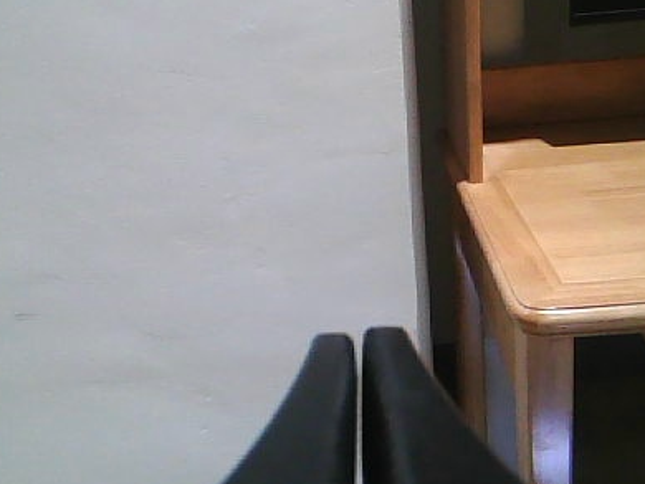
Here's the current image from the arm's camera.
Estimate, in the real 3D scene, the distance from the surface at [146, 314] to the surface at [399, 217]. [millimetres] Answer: roughly 309mm
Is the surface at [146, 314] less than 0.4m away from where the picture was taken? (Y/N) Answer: N
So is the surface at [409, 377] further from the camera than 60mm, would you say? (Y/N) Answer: Y
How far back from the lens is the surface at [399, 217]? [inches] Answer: Looks like 35.6in.
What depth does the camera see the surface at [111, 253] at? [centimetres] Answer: Approximately 92.5cm.
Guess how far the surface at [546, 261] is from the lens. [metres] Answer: Close to 0.687m.
